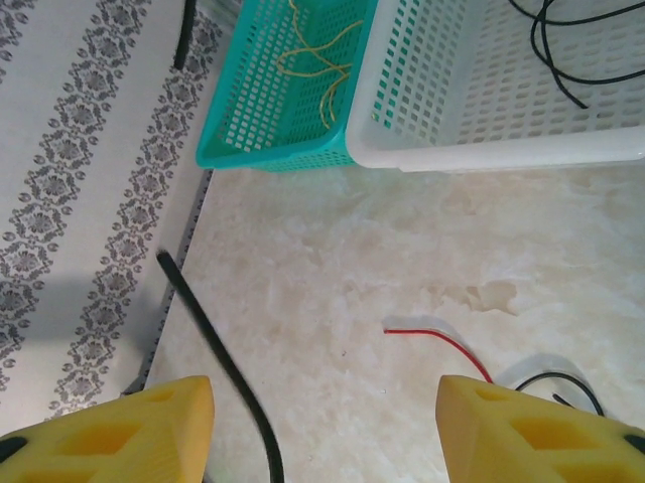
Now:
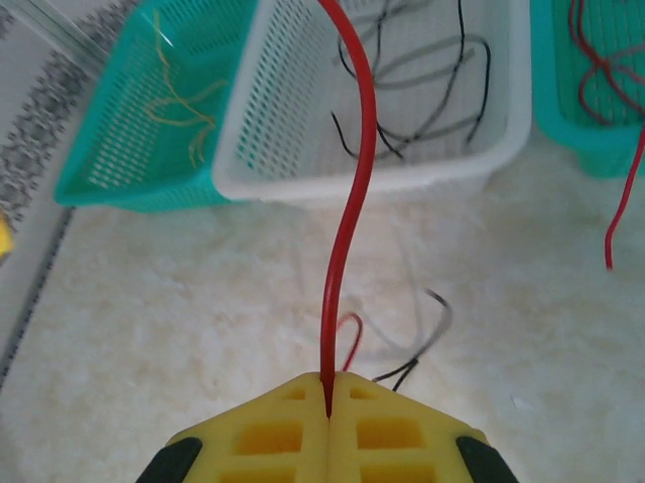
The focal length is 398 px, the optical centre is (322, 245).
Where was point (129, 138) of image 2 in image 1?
[260, 95]
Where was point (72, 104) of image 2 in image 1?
[208, 61]
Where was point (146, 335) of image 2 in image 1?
[278, 296]
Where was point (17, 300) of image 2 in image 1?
[172, 249]
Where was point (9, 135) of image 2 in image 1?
[160, 98]
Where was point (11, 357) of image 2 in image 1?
[170, 298]
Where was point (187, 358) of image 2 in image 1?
[317, 325]
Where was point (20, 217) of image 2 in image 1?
[171, 174]
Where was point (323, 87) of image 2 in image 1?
[475, 18]
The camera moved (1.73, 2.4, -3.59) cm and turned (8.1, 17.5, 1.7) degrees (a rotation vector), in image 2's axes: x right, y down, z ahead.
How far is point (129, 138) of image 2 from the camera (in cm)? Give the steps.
Same point in image 1: (260, 95)
Lens distortion: small
Corrected for the turn = (260, 95) rotated by (-8.1, -17.5, -1.7) degrees = (127, 149)
Parallax in y = 149 - 138 = 11 px
Pixels from centre = 149 - 245 = -96 px
Depth = (focal length * move down - pixels from centre * move ahead) / parallax = (398 * 2.4 - (-96) * (-3.59)) / 11 = (955.2 - 344.64) / 11 = 610.56 / 11 = 55.5 cm
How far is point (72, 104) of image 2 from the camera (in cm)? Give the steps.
Same point in image 1: (208, 61)
Lens distortion: small
Corrected for the turn = (208, 61) rotated by (-8.1, -17.5, -1.7) degrees = (65, 110)
Parallax in x = 65 - 72 = -7 px, too small to triangulate
Estimated depth: about 73.6 cm
